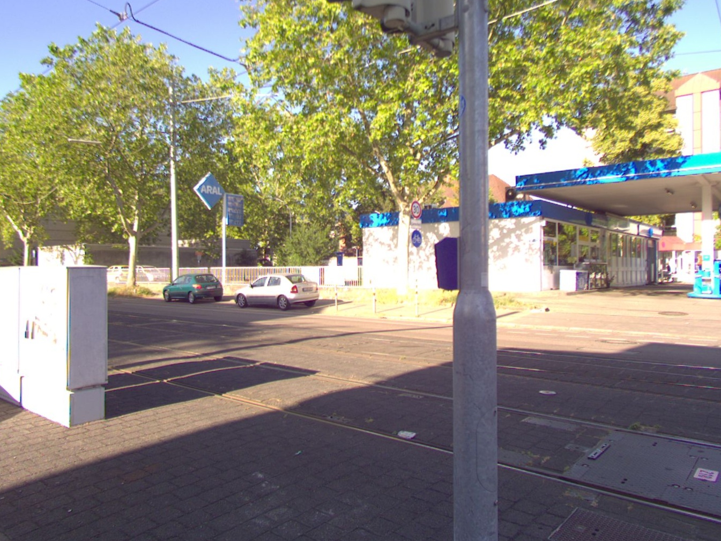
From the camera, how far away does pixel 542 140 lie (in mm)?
20996

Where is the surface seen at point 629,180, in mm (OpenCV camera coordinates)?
(10243, -3356, 21002)

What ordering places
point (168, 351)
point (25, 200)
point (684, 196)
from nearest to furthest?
point (168, 351) → point (684, 196) → point (25, 200)

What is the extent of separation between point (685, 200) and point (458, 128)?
30.8 meters

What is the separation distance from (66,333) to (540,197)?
78.3 ft

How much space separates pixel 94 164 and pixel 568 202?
97.6 feet

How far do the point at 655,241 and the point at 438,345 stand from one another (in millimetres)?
38668

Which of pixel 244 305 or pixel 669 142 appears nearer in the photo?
pixel 244 305

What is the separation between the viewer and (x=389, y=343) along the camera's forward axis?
394 inches

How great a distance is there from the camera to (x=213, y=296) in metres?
25.6

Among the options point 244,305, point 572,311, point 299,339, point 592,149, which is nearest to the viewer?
point 299,339

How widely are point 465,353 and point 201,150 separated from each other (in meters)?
28.3

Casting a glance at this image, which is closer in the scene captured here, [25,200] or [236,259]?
[25,200]

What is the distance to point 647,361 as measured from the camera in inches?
317

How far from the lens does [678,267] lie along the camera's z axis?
5025 cm

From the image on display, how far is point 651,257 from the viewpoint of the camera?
43111 mm

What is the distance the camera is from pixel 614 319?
1548 cm

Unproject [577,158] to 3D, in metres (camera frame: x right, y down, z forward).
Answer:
(24.66, -12.40, 62.45)

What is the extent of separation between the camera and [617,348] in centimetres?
969

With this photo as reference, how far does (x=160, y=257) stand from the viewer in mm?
49388

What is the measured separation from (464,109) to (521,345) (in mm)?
8708

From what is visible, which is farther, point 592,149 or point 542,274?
point 592,149

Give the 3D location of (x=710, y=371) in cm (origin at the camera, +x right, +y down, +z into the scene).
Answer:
(444, 125, 711)
